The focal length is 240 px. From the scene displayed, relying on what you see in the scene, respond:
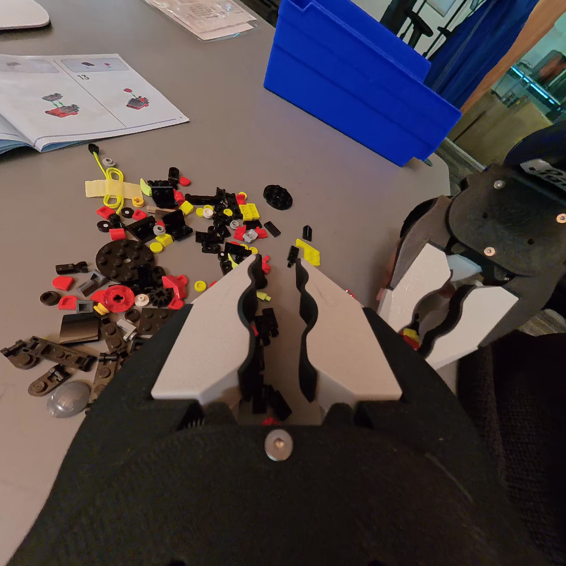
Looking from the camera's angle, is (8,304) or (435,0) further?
(435,0)

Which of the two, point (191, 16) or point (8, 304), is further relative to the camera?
point (191, 16)

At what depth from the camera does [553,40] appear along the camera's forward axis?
11.219ft

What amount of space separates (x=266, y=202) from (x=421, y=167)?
39.1 centimetres

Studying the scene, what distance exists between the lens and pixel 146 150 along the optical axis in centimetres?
20.7

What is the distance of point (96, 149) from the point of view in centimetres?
18.2

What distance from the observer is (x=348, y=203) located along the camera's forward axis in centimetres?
30.0

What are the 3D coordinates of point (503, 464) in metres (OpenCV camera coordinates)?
(0.159, 0.131, 0.171)

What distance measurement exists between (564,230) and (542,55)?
6005mm

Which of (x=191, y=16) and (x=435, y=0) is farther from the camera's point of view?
(x=435, y=0)

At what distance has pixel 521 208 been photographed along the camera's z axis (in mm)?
149

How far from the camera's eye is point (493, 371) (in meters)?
0.230

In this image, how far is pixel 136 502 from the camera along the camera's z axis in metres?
0.042

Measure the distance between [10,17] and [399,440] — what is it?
41.1 cm

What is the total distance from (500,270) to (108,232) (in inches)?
10.35

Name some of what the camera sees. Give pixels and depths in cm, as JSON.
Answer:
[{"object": "gray table", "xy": [233, 131], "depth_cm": 27.1}]

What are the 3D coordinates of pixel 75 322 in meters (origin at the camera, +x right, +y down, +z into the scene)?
(-0.111, 0.021, 0.127)

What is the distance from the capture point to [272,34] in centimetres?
47.2
